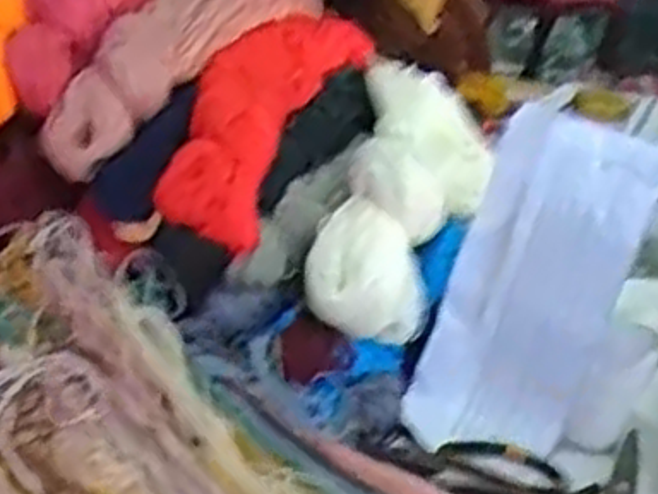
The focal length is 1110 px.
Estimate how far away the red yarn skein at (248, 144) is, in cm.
89.7
